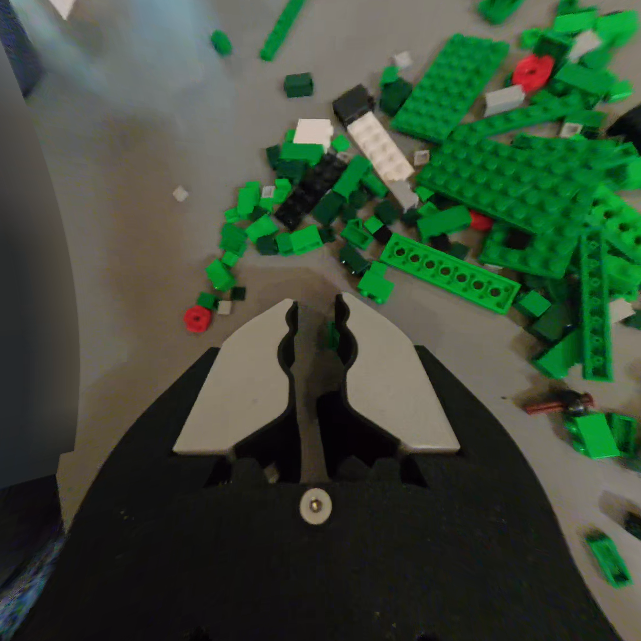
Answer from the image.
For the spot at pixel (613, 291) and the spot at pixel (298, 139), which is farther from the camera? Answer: The spot at pixel (298, 139)
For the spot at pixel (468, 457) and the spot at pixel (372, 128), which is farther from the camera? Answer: The spot at pixel (372, 128)
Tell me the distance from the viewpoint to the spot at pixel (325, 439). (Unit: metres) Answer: About 0.137 m
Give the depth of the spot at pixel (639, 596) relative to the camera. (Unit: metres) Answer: About 0.103 m
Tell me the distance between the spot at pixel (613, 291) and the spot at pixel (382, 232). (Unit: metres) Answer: About 0.105 m
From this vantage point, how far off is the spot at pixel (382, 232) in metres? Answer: About 0.144 m
